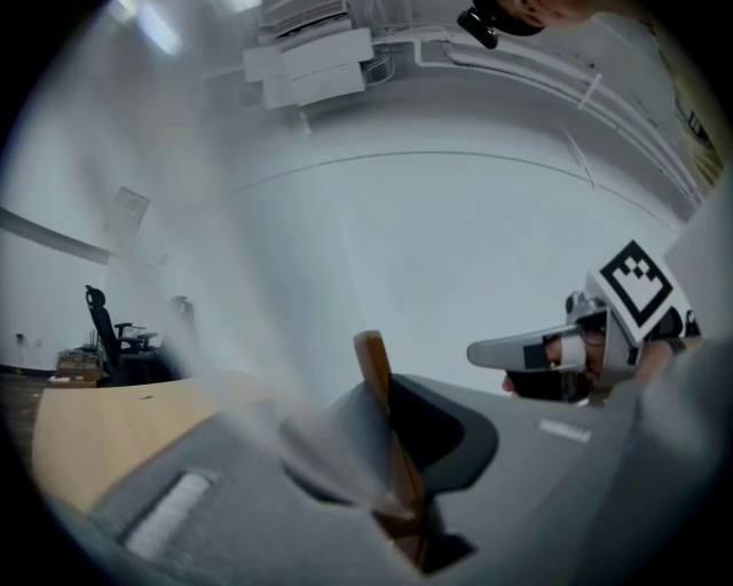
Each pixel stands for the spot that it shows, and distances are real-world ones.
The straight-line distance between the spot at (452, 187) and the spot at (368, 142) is 687 millimetres.
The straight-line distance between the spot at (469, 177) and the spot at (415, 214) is 412 millimetres.
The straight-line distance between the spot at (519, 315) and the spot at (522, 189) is 738 millimetres.
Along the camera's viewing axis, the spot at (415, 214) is 804 millimetres out.
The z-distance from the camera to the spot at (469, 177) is 791 millimetres.
